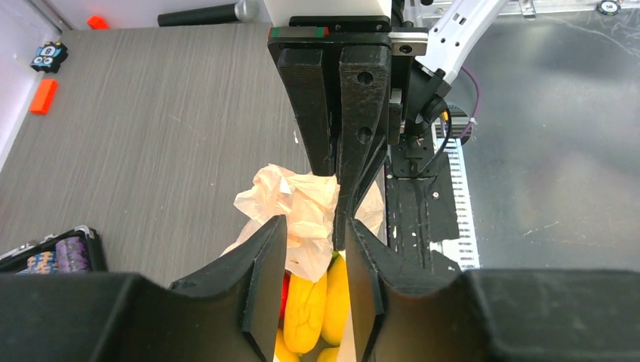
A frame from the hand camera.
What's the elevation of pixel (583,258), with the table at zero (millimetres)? 0
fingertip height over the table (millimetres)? 355
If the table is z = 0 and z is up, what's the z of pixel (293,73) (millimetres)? 376
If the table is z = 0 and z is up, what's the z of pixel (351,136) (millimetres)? 345
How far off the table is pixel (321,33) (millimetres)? 384
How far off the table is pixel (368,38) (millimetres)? 385
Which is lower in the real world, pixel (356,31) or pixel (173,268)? pixel (173,268)
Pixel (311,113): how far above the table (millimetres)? 354
